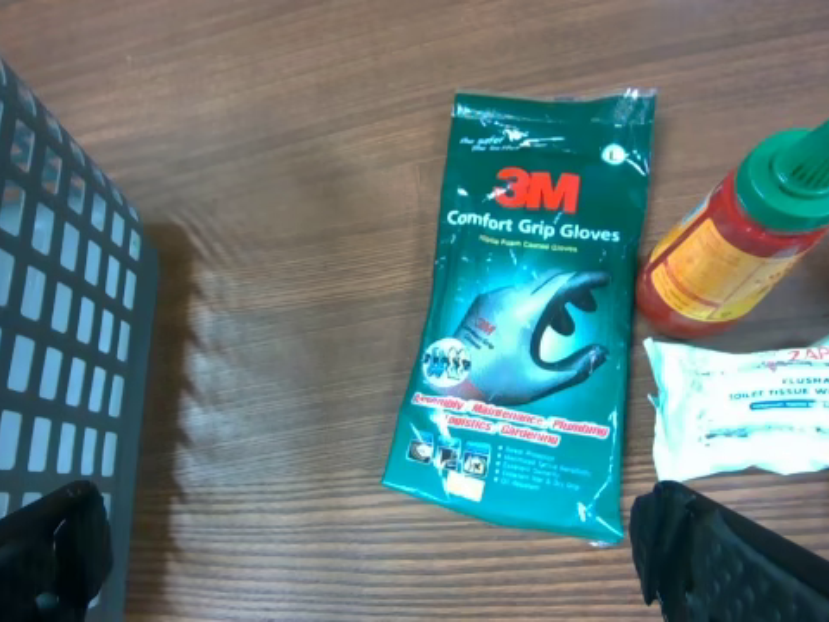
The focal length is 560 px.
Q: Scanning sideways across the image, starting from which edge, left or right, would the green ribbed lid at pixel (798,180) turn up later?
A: left
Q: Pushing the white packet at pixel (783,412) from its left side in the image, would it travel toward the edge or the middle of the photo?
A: the edge
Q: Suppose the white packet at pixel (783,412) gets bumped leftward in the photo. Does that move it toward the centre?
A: yes
